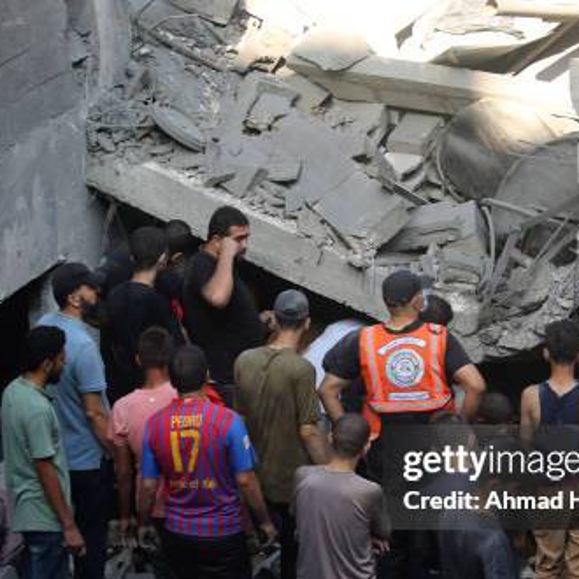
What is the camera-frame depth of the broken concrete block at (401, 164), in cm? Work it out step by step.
Edge pixels: (382, 158), (424, 158)
True size parallel to the image plane ≈ 29.4 cm
Size in pixels = 424 − 382 = 42 px
Focal length ≈ 1540 px
Depth = focal length × true size / size in pixels = 1540 × 29.4 / 42 = 1078.0 cm
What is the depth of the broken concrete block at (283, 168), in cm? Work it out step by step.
Edge pixels: (265, 169), (301, 169)
True size parallel to the image plane ≈ 24.6 cm
Size in pixels = 301 − 265 = 36 px
Depth = focal length × true size / size in pixels = 1540 × 24.6 / 36 = 1052.3 cm
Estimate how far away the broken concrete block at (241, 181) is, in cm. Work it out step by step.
Edge pixels: (232, 195), (261, 168)
True size parallel to the image plane ≈ 27.4 cm
Size in pixels = √((261 − 232)² + (195 − 168)²) = 40 px
Depth = focal length × true size / size in pixels = 1540 × 27.4 / 40 = 1054.9 cm
